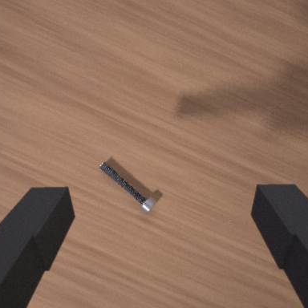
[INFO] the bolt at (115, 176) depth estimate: 8 in.
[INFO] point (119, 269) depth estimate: 8 in.
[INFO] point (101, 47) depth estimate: 8 in.
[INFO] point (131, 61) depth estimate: 8 in.
